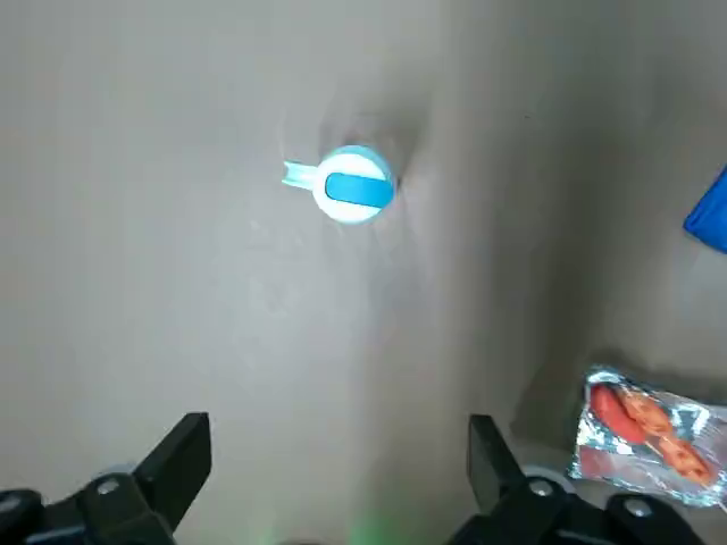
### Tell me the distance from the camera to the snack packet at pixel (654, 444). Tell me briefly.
It's 590 millimetres away.

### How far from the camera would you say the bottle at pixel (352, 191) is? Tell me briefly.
The camera is 348 millimetres from the bottle at pixel (352, 191).

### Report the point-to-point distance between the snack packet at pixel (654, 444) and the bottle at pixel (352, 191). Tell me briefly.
Somewhere around 553 millimetres.

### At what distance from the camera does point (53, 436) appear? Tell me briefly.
Approximately 650 millimetres.

